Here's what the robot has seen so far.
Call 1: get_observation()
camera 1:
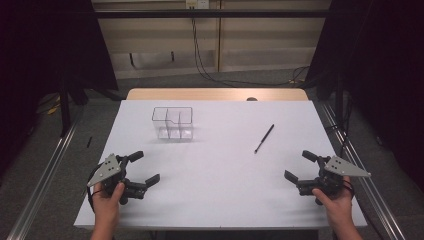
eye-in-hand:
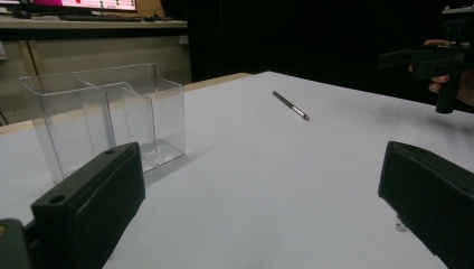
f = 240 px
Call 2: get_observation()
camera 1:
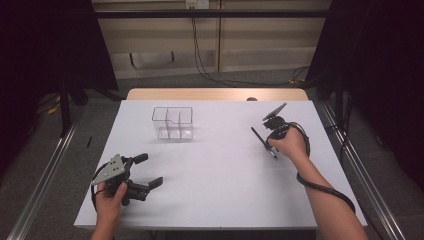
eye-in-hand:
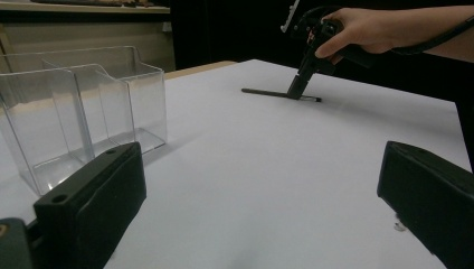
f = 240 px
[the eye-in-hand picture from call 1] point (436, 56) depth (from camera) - 38.0 cm.
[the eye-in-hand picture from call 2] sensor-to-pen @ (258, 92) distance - 46.9 cm.
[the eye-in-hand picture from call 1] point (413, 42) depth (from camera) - 94.4 cm.
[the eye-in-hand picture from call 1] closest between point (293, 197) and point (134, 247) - Point (134, 247).
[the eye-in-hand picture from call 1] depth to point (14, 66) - 109.9 cm.
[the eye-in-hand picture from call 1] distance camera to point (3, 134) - 36.1 cm.
